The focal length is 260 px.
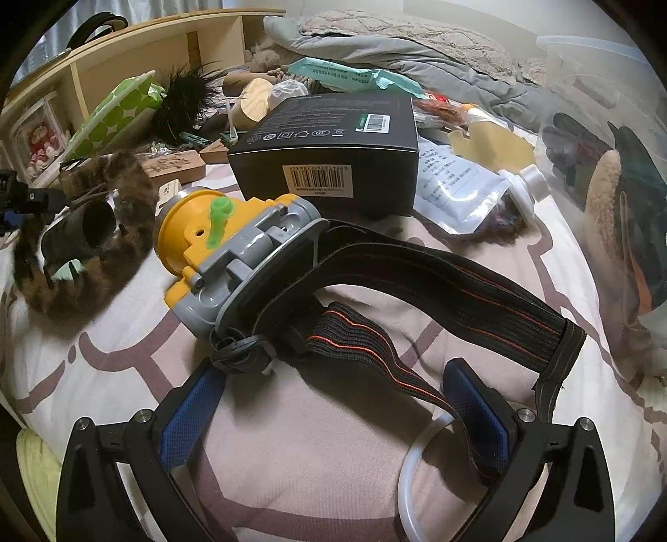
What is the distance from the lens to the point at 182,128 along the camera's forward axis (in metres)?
0.238

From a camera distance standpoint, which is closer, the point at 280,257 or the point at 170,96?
the point at 280,257

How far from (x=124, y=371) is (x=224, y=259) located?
0.284ft

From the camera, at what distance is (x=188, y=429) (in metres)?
0.067

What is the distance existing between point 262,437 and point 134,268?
5.39 inches

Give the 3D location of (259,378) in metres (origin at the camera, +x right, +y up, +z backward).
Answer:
(-0.031, -0.037, -0.097)

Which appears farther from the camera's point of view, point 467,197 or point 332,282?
point 467,197

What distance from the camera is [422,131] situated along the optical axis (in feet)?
0.642

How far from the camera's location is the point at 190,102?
22.1cm

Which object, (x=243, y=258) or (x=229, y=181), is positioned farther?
(x=229, y=181)

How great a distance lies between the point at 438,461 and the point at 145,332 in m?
0.148

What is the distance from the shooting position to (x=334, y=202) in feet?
0.449

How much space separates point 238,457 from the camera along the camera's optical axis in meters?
0.076

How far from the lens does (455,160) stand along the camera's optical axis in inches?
6.34

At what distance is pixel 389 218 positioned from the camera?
159 mm

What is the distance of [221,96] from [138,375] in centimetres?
37.1

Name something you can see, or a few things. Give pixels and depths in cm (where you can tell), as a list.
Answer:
- black box (333,154): 10.9 cm
- clear tube ring (417,458)
- white spout pouch (458,187): 15.0 cm
- clear bin (604,166)
- headband (125,183)

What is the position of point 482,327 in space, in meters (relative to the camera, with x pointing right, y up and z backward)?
(0.057, -0.016, -0.087)
